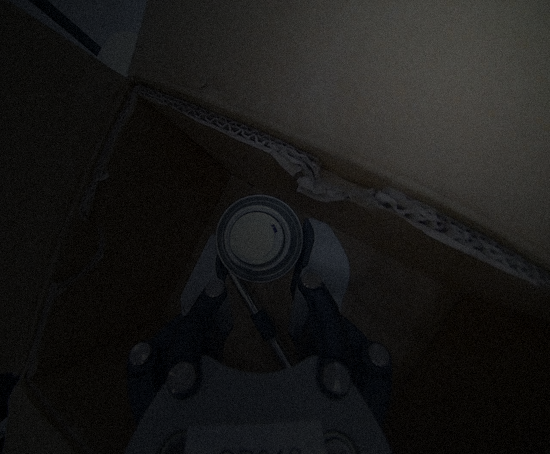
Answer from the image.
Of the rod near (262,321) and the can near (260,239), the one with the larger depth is the rod.
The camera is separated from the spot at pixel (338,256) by 0.097 m.
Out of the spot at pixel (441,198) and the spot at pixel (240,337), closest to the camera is the spot at pixel (441,198).
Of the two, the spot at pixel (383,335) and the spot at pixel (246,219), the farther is the spot at pixel (383,335).
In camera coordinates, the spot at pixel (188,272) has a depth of 0.274 m.
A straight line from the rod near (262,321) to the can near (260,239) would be 0.168 m long.
